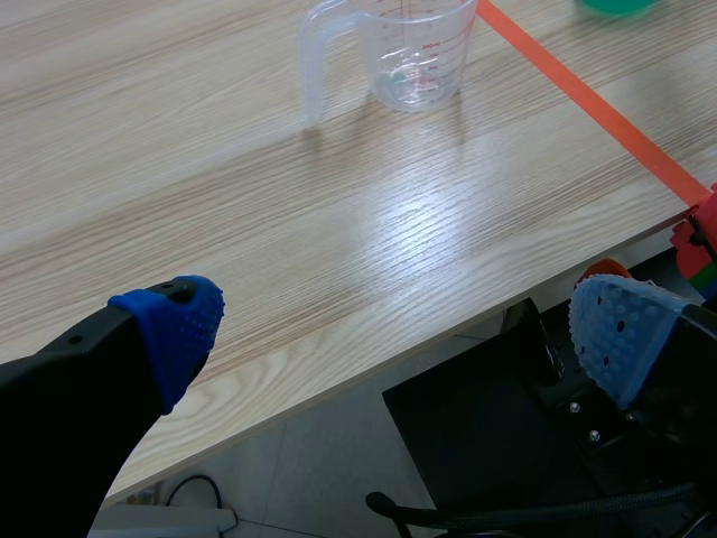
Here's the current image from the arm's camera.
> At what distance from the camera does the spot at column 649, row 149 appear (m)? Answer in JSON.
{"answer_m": 0.314}
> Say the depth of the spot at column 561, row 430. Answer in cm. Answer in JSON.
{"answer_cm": 44.1}
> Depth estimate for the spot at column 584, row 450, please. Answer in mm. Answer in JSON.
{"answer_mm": 426}
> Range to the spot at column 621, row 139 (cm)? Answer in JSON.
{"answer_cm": 32.1}
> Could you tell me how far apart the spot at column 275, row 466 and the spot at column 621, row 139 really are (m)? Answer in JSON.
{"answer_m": 0.875}
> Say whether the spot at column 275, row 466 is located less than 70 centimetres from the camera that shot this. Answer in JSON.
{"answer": false}
